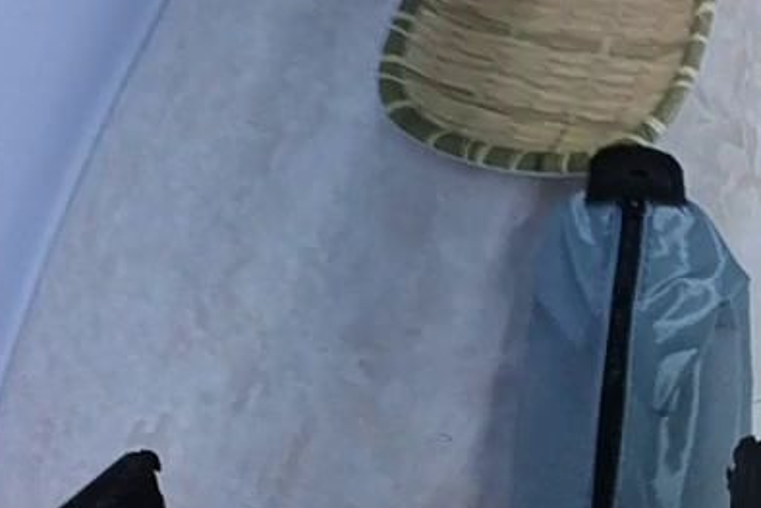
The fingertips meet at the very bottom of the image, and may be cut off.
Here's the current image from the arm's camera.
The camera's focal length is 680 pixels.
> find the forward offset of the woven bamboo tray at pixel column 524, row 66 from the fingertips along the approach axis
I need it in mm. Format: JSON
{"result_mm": 266}
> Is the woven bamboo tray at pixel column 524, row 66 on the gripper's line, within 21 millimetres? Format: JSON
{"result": false}
